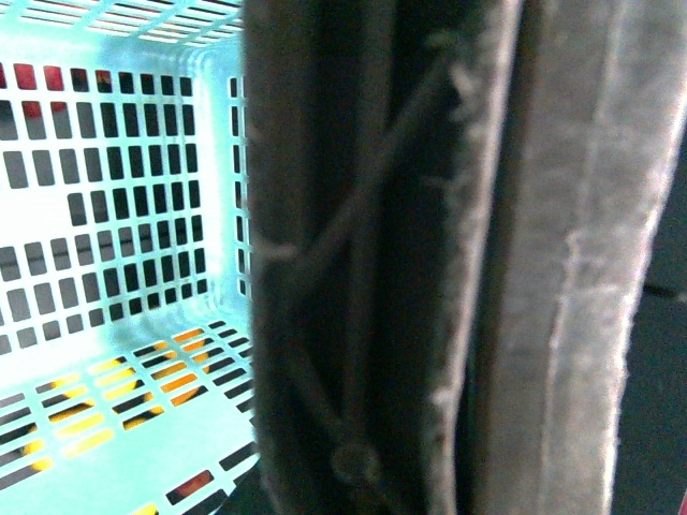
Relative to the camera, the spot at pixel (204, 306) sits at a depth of 0.376 meters.
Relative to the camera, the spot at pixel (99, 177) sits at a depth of 0.291 meters.
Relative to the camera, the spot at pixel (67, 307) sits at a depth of 0.300 meters.
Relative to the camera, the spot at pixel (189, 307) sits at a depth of 0.367 meters.
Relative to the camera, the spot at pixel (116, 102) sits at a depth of 0.286 meters.
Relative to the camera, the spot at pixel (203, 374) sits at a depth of 0.309 meters.
